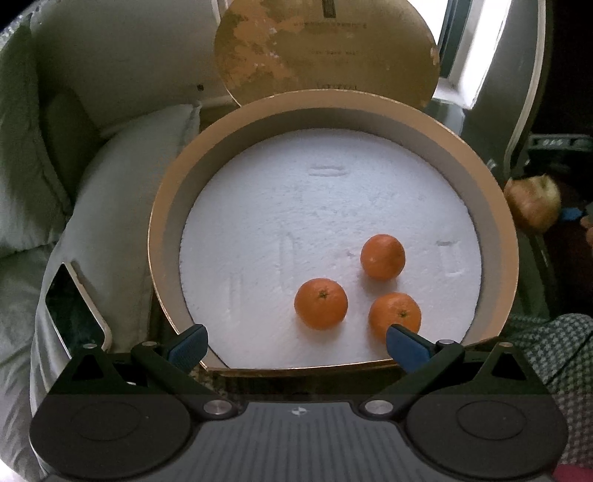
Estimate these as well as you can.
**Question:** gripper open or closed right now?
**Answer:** It's open, with the two fingertips spread well apart.

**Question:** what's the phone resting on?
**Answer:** It's lying on the grey cushioned seat at the left.

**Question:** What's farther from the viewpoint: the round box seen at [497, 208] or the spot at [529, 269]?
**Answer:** The spot at [529, 269].

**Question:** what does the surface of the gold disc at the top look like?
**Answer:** It's gold with blotchy, worn-looking orange-brown patches and some faint printing.

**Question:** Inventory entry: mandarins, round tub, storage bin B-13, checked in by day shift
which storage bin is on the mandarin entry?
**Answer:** Bin B-13

